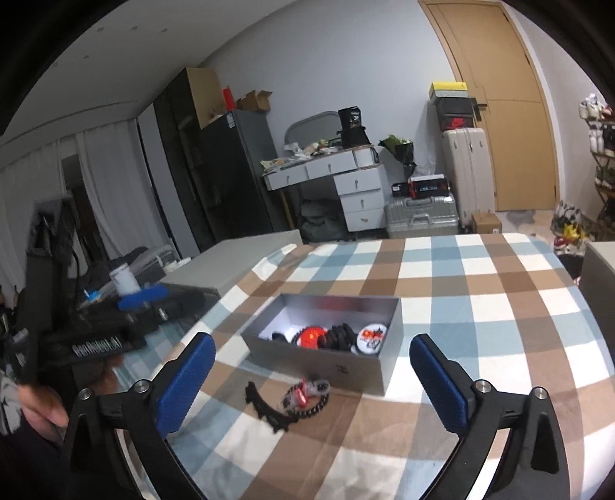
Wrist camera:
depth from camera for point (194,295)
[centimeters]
16cm
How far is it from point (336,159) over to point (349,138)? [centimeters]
20cm
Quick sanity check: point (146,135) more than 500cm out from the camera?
Nope
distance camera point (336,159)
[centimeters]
160cm
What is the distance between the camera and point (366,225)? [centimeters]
179cm
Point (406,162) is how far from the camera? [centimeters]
166cm
